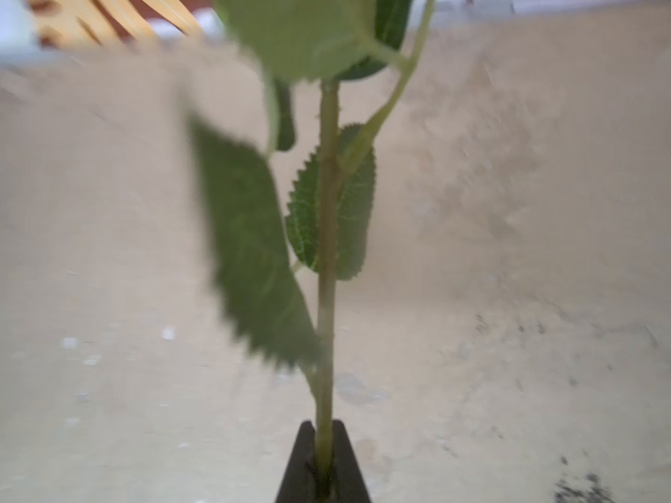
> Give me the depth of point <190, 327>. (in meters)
Estimated at 0.208 meters.
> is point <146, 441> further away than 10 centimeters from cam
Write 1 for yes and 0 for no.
1
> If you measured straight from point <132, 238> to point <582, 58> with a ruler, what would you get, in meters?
Roughly 0.360 meters.
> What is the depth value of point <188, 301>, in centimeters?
It's roughly 21.3 centimeters from the lens.
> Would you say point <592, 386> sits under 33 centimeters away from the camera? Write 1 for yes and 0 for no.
1
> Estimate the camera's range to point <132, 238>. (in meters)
Approximately 0.227 meters.
